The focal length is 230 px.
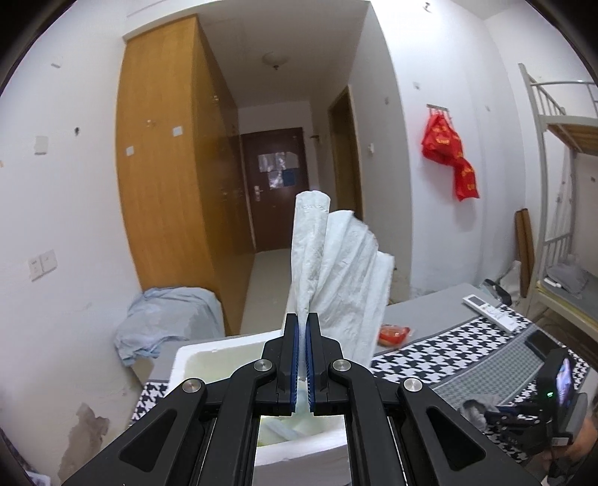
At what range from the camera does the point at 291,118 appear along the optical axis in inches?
131.10

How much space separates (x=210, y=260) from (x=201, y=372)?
1181 mm

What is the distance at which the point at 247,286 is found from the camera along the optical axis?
2565mm

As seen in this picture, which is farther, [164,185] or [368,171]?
[368,171]

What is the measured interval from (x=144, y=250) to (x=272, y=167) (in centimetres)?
277.3

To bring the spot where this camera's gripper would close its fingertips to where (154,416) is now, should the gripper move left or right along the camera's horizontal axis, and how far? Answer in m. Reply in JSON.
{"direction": "left", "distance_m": 0.044}

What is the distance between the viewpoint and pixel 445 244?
1.390 meters

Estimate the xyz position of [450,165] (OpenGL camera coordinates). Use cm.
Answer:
(97.1, 61.5, -116.5)

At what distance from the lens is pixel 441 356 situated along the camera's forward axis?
369 mm

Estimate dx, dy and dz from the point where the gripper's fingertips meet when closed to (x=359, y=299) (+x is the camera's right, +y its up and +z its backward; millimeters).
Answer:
(40, 8, -21)

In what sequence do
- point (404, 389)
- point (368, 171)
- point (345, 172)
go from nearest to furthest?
1. point (404, 389)
2. point (368, 171)
3. point (345, 172)

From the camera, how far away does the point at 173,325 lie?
1007mm

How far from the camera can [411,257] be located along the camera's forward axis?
4.569 feet

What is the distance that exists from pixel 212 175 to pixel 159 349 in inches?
48.12

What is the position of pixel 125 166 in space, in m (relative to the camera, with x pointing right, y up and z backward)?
(-1.116, 0.597, -1.060)

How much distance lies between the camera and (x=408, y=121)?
3.647ft

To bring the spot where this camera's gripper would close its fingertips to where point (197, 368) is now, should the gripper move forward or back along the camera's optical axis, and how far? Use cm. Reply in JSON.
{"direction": "forward", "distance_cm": 11.1}

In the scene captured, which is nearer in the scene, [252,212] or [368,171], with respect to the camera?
[368,171]

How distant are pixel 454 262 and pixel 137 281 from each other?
2273 mm

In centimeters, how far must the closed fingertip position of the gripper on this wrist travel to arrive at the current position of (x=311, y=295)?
2.0

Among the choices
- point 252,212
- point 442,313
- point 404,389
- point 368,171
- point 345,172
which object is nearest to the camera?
point 404,389

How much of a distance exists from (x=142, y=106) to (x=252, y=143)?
8.563 feet

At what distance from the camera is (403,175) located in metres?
1.305

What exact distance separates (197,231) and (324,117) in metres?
2.410

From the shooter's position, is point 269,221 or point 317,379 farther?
point 269,221

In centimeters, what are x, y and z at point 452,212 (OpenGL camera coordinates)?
(105.1, 33.3, -132.3)

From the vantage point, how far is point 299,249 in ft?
0.444
